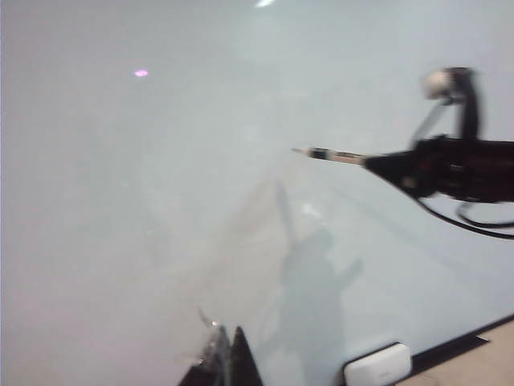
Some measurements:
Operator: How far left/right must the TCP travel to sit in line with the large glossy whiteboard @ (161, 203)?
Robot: Should be 137 millimeters to the left.
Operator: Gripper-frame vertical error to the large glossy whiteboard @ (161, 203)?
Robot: Go 179 millimeters down.
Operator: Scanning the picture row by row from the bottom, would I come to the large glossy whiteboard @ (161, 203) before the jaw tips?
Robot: No.
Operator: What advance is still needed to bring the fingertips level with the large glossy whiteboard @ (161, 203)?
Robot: 374 millimeters more.
